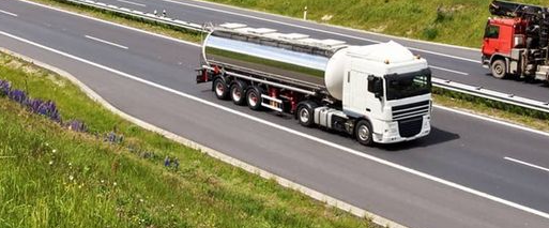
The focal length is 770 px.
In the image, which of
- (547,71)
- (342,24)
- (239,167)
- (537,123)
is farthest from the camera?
(342,24)

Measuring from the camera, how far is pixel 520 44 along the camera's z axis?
31.4m

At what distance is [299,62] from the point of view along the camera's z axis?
2478 centimetres

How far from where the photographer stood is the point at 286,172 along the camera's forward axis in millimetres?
20910

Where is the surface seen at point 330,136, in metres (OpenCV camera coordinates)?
(1.76, 0.69, 24.26)

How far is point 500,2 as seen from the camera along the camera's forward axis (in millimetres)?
32639

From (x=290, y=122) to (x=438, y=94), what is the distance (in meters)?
6.66

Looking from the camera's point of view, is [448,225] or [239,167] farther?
[239,167]

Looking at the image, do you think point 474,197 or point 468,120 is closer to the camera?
point 474,197

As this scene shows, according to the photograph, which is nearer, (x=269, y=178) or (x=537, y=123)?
(x=269, y=178)

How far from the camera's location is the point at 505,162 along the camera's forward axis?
21.6 meters

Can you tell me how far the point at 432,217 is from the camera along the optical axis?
705 inches

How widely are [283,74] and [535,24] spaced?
12437 millimetres

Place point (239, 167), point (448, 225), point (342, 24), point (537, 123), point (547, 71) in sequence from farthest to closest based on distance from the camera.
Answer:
point (342, 24) > point (547, 71) > point (537, 123) > point (239, 167) > point (448, 225)

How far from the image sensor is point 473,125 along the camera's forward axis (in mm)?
25387

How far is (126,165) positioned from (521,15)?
22.0 metres

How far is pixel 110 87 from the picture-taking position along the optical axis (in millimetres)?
29829

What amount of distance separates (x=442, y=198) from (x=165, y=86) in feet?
47.1

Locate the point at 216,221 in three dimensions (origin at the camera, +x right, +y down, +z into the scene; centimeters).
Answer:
(-97, 179, 1309)

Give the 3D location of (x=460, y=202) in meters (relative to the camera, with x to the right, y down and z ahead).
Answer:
(4.52, 2.14, 18.77)

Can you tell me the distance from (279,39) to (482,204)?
9.88 m

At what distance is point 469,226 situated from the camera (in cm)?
1740

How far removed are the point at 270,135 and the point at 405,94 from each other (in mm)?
4465
